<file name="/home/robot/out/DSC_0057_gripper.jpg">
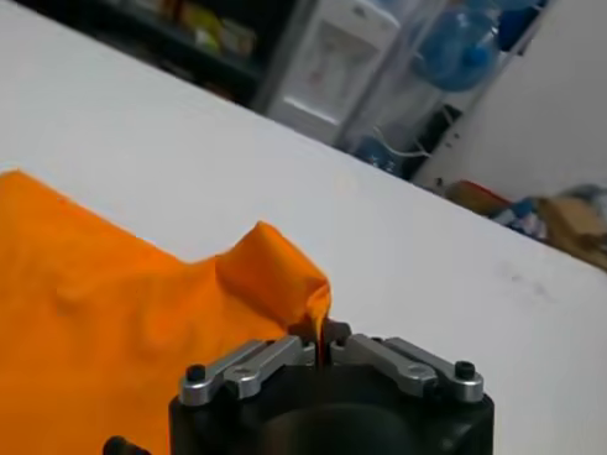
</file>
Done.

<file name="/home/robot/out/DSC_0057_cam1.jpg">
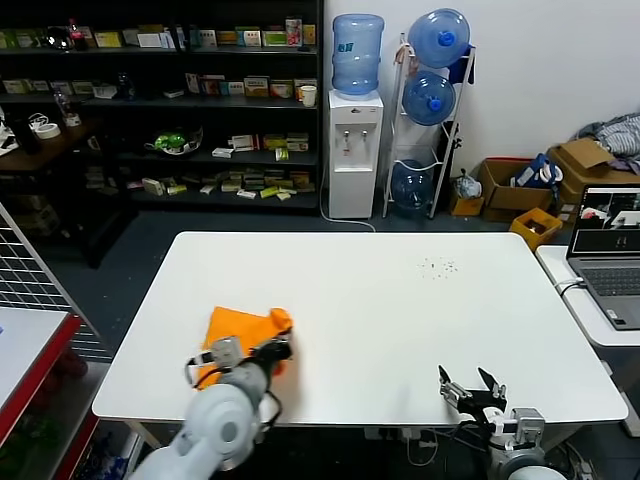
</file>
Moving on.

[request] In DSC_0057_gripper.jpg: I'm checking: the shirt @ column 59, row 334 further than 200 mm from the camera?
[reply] yes
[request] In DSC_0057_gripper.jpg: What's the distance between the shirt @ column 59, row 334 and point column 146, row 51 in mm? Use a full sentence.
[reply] The real-world distance between the shirt @ column 59, row 334 and point column 146, row 51 is approximately 1702 mm.
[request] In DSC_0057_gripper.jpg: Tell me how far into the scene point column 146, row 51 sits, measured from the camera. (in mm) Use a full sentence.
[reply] Relative to the camera, point column 146, row 51 sits at a depth of 1685 mm.
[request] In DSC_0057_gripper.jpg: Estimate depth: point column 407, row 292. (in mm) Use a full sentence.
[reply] From where the picture was taken, point column 407, row 292 is about 469 mm away.
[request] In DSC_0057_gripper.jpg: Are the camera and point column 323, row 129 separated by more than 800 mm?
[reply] yes
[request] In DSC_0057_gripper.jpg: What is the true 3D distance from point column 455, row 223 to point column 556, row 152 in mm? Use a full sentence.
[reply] The direct distance between point column 455, row 223 and point column 556, row 152 works out to 1801 mm.
